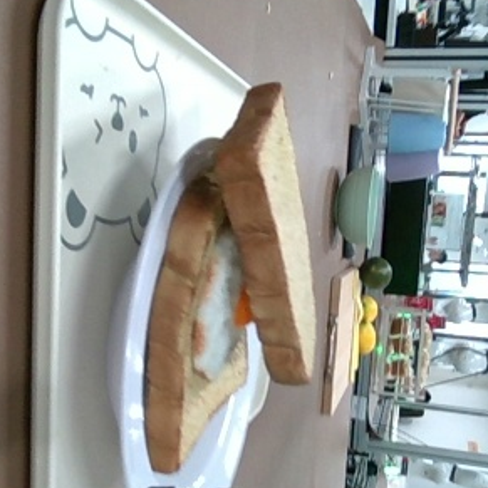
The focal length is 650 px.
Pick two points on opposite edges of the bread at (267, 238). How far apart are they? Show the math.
Physical size: about 14.1 cm
Endpoints: (244, 103), (292, 382)
Size in pixels = sqrt((292 - 244)^2 + (382 - 103)^2) = 283 px
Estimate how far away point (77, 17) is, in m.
0.26
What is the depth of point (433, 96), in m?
1.26
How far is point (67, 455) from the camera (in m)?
0.28
